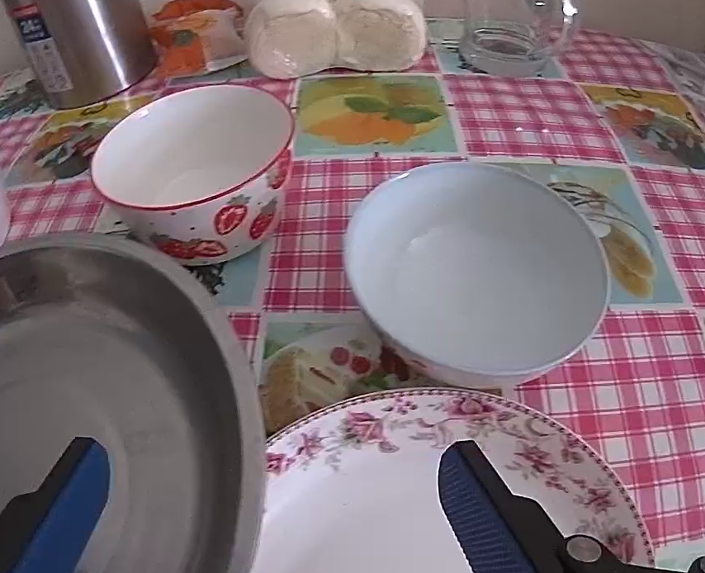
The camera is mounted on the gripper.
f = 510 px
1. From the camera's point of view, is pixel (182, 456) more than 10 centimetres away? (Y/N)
Y
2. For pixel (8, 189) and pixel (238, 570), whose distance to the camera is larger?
Between pixel (238, 570) and pixel (8, 189), the one that lies farther from the camera is pixel (8, 189).
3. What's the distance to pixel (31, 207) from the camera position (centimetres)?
Pixel (31, 207) is at a depth of 32.2 centimetres.
